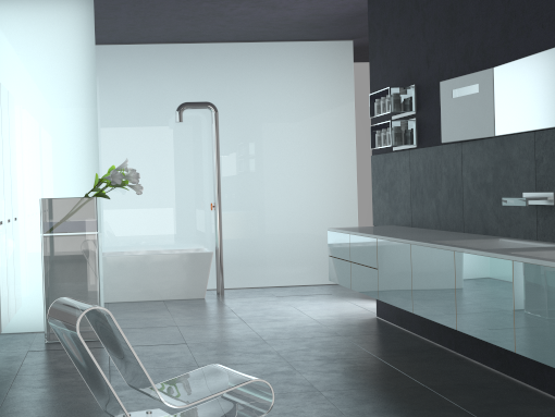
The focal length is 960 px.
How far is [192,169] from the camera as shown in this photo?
1467 centimetres

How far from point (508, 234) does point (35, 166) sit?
213 inches

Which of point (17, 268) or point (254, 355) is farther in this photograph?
point (17, 268)

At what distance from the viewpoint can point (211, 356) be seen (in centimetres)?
881

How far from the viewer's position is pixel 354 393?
711cm

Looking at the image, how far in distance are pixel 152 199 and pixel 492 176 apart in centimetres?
770

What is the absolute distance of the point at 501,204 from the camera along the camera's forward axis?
761cm

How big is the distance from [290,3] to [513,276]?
23.0 ft

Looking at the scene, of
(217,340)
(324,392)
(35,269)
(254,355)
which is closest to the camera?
(324,392)

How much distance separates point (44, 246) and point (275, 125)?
5.87 m

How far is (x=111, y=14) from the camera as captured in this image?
12099mm

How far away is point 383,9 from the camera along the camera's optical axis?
10.6m

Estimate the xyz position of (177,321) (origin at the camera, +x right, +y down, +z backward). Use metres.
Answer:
(-1.16, 1.32, -11.21)

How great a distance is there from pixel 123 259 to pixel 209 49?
359 cm

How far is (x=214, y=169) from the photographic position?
14.0 m

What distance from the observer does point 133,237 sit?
1452cm

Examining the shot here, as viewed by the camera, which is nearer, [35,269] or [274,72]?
[35,269]

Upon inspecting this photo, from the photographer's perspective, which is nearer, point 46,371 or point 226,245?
point 46,371

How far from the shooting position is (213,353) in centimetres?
898

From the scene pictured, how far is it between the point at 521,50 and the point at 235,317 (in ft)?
17.8

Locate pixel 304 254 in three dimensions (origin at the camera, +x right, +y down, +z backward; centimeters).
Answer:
(40, 71, -1499)

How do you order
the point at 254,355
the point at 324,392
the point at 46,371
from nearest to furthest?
the point at 324,392 → the point at 46,371 → the point at 254,355

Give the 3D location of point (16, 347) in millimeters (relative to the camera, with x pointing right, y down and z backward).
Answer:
(-2618, 1401, -9525)
